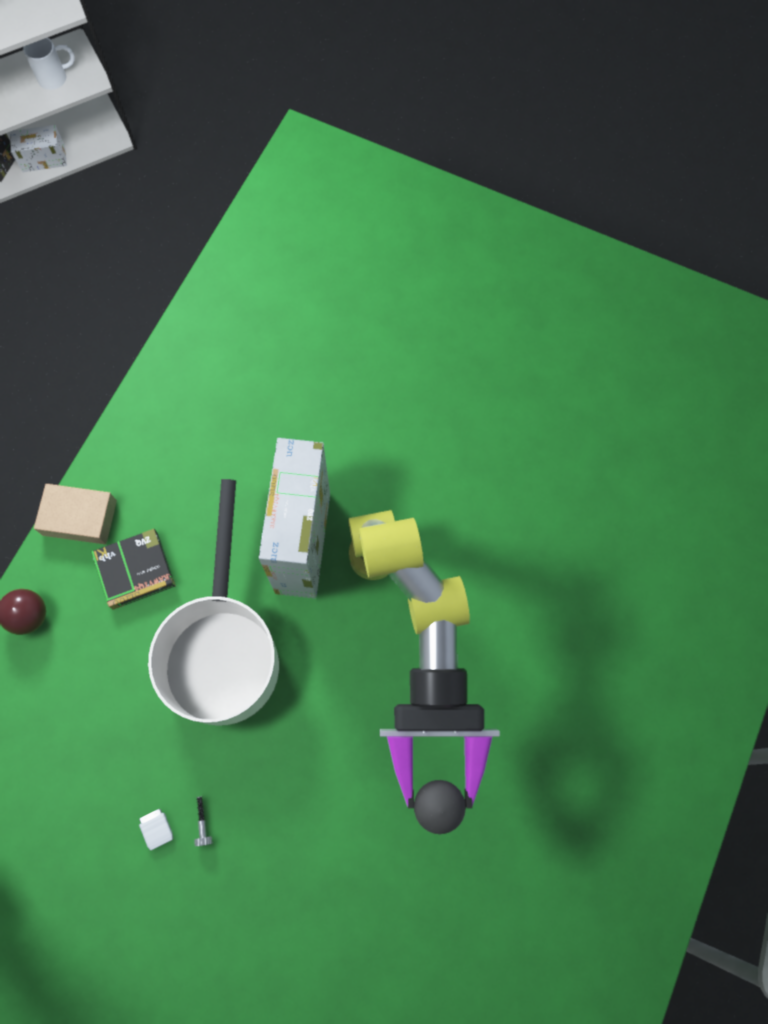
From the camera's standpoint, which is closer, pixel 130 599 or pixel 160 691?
pixel 160 691

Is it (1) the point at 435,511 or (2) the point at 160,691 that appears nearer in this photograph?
(2) the point at 160,691

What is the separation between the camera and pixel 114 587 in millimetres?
1330

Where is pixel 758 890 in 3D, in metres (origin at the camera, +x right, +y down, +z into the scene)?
(0.794, 0.803, 1.921)

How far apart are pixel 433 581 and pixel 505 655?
39.1 centimetres

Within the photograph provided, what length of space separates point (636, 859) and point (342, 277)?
100.6cm

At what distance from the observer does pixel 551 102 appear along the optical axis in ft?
8.30

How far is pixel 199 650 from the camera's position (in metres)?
1.32

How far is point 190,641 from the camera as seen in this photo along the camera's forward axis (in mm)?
1329

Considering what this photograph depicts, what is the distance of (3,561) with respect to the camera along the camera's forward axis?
2.11 m

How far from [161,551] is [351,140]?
80.9 cm

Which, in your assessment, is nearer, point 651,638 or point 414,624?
point 414,624

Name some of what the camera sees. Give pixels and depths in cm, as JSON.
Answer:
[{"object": "bolt", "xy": [202, 826], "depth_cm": 124.0}]

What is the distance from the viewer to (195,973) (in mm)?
1200

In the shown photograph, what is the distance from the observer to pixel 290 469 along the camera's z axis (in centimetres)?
119.0

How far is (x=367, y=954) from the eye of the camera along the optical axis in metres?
1.21

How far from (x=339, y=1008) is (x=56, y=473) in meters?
1.44

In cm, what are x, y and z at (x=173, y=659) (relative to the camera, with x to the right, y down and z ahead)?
(-30.7, 21.5, 132.0)
